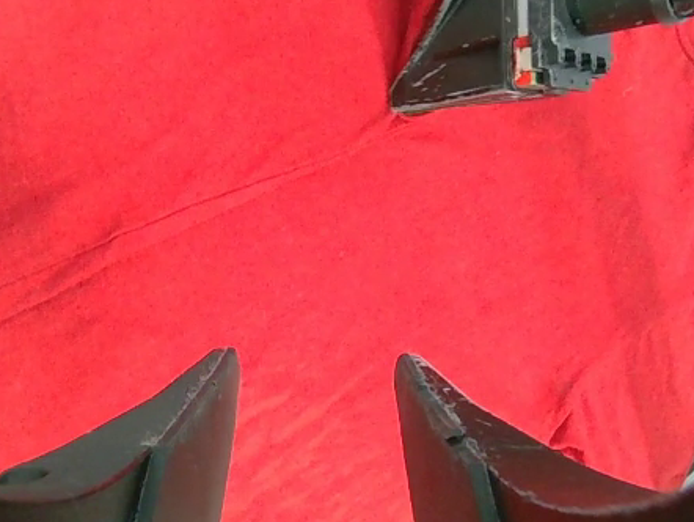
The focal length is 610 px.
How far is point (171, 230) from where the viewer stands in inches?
11.38

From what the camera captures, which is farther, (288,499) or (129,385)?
(288,499)

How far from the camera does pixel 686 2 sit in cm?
23.9

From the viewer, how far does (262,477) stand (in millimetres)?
328

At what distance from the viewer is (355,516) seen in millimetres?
359

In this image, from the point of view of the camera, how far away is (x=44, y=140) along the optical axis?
0.852ft

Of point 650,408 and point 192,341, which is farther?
point 650,408

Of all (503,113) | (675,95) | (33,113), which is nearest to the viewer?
(33,113)

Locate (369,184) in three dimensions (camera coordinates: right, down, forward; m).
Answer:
(0.012, -0.042, 0.342)

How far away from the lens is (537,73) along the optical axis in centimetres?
26.4

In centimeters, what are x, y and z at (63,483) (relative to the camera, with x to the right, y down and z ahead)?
(-3.1, 2.4, 6.4)

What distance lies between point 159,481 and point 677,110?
48.6 cm

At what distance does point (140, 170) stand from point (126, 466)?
0.741 feet

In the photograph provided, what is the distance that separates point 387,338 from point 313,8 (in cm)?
18.3

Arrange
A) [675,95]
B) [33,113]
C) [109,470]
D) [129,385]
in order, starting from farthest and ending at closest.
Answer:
[675,95] > [129,385] > [33,113] > [109,470]

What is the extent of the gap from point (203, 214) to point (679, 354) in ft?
1.307

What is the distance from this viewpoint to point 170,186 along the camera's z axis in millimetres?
286

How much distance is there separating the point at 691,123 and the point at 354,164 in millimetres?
291

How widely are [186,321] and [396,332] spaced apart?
125 millimetres

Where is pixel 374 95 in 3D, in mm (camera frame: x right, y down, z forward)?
(14, -89, 335)

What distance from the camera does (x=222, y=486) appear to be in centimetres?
12.6

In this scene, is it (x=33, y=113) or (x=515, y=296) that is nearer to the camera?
(x=33, y=113)

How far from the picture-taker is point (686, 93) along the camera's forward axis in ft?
1.522
